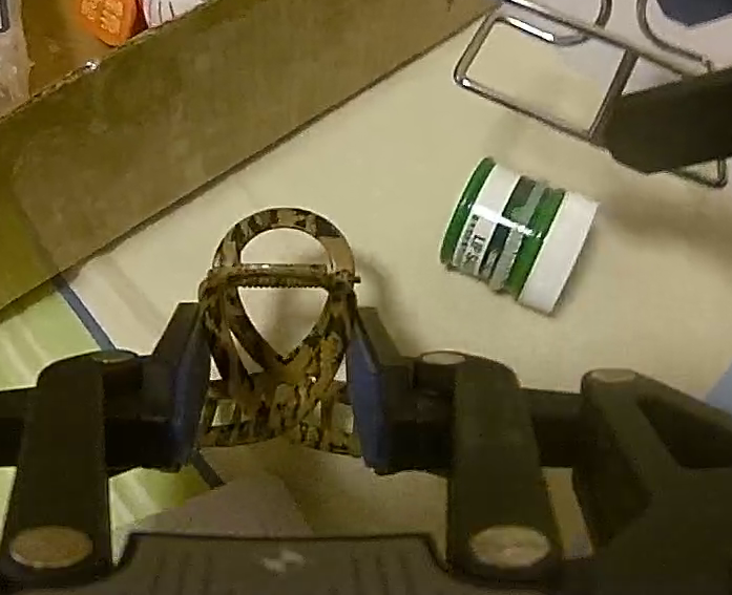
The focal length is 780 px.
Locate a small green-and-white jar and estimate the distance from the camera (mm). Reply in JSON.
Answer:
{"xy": [519, 235], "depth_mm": 190}

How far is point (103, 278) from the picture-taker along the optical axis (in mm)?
207

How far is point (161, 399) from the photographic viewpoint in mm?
113

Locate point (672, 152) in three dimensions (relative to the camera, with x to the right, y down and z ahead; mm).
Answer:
(64, -27, 152)

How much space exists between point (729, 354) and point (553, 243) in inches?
2.67

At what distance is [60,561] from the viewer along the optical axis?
61 mm

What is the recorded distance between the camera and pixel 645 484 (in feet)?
0.24

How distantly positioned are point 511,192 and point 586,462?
0.11 metres

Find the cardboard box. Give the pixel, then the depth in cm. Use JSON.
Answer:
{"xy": [304, 65], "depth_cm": 20.8}

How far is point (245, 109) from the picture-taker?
0.20m

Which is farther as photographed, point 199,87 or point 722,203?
point 722,203

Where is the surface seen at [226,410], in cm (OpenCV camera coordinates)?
(-2.7, 2.3, 15.2)

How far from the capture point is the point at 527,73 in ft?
0.83

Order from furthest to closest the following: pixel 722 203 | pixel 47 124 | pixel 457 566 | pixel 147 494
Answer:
pixel 722 203 → pixel 147 494 → pixel 47 124 → pixel 457 566

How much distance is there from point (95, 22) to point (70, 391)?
17.9cm

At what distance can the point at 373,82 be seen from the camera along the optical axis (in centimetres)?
24.2

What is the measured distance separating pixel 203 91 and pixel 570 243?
0.10 metres

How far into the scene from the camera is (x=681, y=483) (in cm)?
7.3

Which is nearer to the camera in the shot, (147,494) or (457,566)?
(457,566)

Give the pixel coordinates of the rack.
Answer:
(556, 44)
